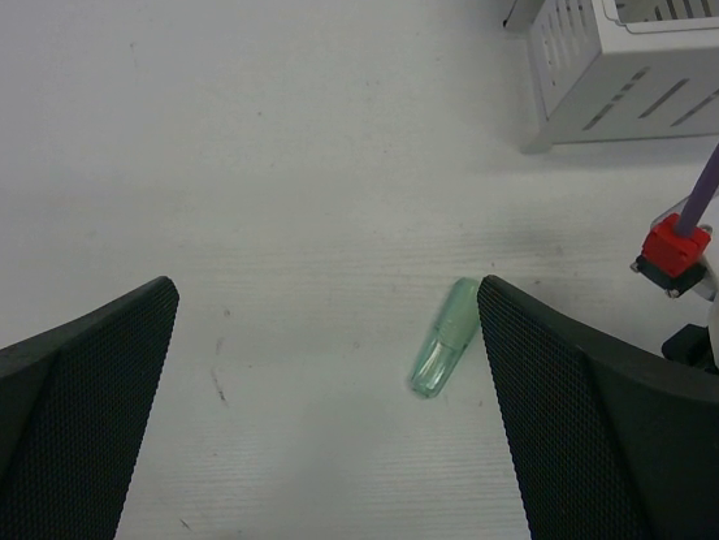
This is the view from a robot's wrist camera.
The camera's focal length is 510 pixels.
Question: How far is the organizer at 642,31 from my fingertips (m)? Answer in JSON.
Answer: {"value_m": 0.231}

